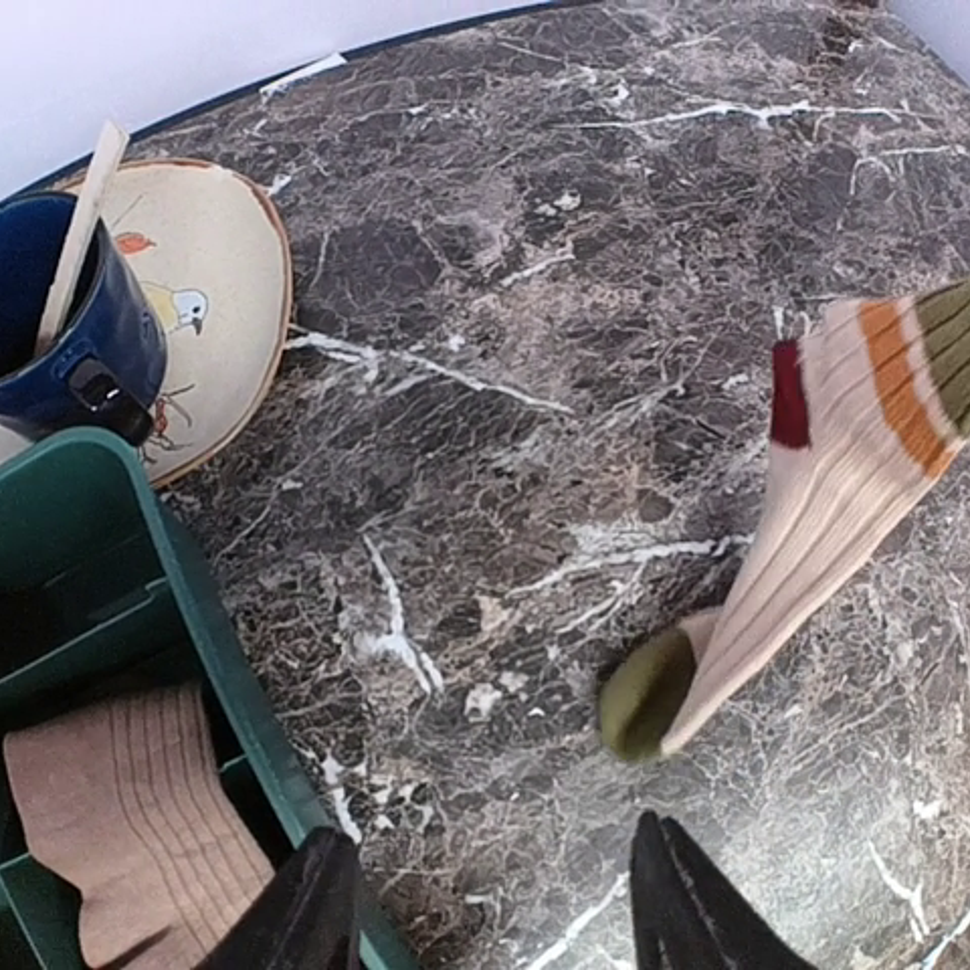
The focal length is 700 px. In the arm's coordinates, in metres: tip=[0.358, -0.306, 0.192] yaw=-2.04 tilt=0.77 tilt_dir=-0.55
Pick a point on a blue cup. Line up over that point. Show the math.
Blue cup: pixel (23, 314)
Going straight down, the gripper lands at: (458, 775)
Error right in the image ≈ -0.198 m
Error up in the image ≈ 0.183 m
Image right, in the arm's axes = (cos(yaw), sin(yaw)) = (cos(-2.04), sin(-2.04)) = (-0.452, -0.892)
Image up, in the arm's axes = (-sin(yaw), cos(yaw)) = (0.892, -0.452)
Move = error right · image right + error up · image up = -0.198 · (-0.452, -0.892) + 0.183 · (0.892, -0.452) = (0.253, 0.094) m
Goal = tip + move = (0.358, -0.306) + (0.253, 0.094) = (0.611, -0.212) m
Distance to move = √(0.253² + 0.094²) = 0.270 m
Lined up before the move (within 0.02 m)? 0.270 ≥ 0.02, so no
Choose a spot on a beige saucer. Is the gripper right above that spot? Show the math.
Beige saucer: pixel (225, 263)
Going straight down, the gripper lands at: (458, 775)
Error right in the image ≈ -0.114 m
Error up in the image ≈ 0.227 m
Image right, in the arm's axes = (cos(yaw), sin(yaw)) = (cos(-2.04), sin(-2.04)) = (-0.452, -0.892)
Image up, in the arm's axes = (-sin(yaw), cos(yaw)) = (0.892, -0.452)
Move = error right · image right + error up · image up = -0.114 · (-0.452, -0.892) + 0.227 · (0.892, -0.452) = (0.254, -0.001) m
Goal = tip + move = (0.358, -0.306) + (0.254, -0.001) = (0.612, -0.307) m
Distance to move = √(0.254² + (-0.001)²) = 0.254 m
Lined up (within 0.02 m)? 0.254 ≥ 0.02, so no
